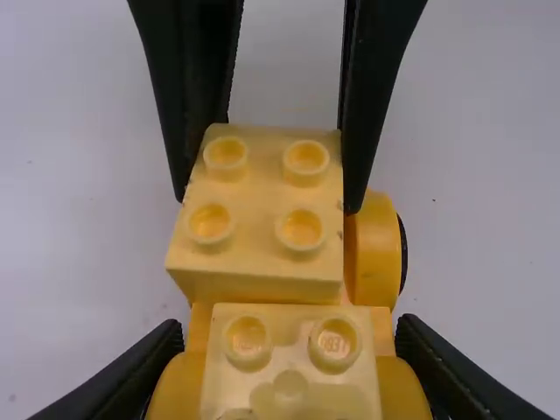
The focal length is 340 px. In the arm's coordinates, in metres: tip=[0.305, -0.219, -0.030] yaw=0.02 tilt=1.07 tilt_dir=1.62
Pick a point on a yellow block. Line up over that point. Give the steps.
Yellow block: pixel (293, 351)
Going straight down, the gripper lands at: (289, 337)
Error right in the picture ≈ 0.003 m
Error up in the picture ≈ -0.010 m
Picture right, in the arm's axes = (cos(yaw), sin(yaw)) = (cos(0.02), sin(0.02)) = (1.000, 0.020)
Picture up, in the arm's axes = (-sin(yaw), cos(yaw)) = (-0.020, 1.000)
Move = error right · picture right + error up · picture up = 0.003 · (1.000, 0.020) + (-0.010) · (-0.020, 1.000) = (0.003, -0.010) m
Target = tip + move = (0.305, -0.219) + (0.003, -0.010) = (0.308, -0.229) m
Length of the move = √(0.003² + (-0.010)²) = 0.010 m
Lined up before moving (within 0.02 m)? 0.010 < 0.02, so yes
